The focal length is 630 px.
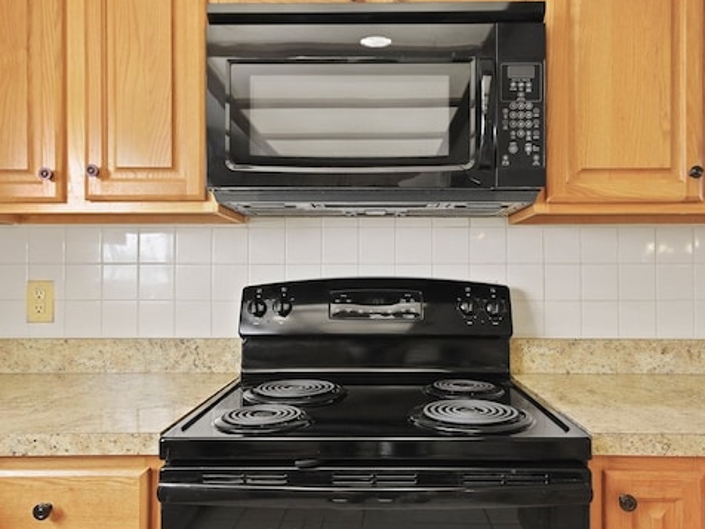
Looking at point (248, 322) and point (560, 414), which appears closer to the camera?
point (560, 414)

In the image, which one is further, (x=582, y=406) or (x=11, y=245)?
(x=11, y=245)

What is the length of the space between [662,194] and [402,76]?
69 cm

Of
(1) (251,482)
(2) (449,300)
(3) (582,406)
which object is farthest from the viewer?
(2) (449,300)

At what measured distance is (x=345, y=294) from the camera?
1.82 metres

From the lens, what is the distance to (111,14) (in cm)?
157

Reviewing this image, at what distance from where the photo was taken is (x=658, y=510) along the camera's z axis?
1.19m

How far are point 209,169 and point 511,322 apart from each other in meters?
0.94

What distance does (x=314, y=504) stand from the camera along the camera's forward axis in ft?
3.79

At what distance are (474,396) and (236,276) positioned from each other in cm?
79

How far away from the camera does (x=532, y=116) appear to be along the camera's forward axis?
1488mm

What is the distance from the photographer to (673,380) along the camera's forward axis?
5.70 ft

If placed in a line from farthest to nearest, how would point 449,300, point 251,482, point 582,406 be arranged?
point 449,300
point 582,406
point 251,482

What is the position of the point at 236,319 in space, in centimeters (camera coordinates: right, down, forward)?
(-35, 17, 190)

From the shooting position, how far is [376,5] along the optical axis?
1.49 meters

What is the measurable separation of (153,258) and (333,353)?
619 mm

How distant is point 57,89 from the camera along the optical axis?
158cm

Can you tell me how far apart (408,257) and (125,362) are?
2.95ft

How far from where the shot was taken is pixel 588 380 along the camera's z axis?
1.74 m

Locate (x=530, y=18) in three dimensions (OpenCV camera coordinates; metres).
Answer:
(0.42, -0.58, 1.49)

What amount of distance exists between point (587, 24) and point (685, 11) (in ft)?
0.77

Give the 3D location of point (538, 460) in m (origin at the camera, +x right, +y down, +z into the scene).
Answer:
(0.35, 0.37, 1.17)
